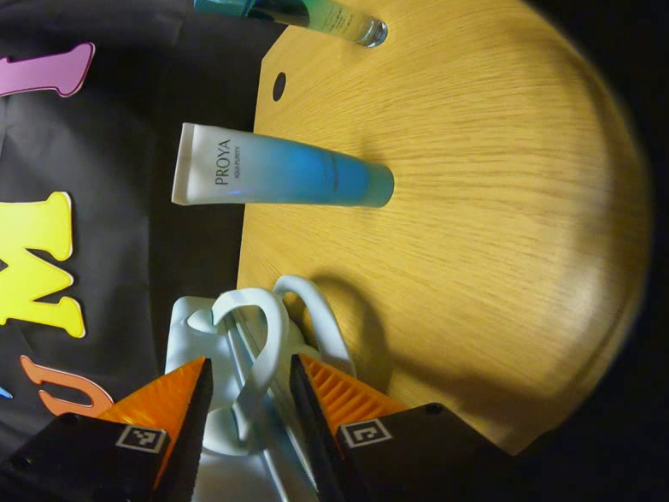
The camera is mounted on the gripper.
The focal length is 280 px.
Estimate the camera's range to the surface at (165, 398).
A: 79 mm
B: 197 mm
C: 125 mm
Answer: A
Estimate the camera's range to the surface at (189, 273).
A: 839 mm
B: 123 mm
C: 442 mm
D: 233 mm
Answer: C
Depth of the surface at (112, 302) from the viewer?
A: 377 mm
B: 90 mm
C: 184 mm
Answer: A
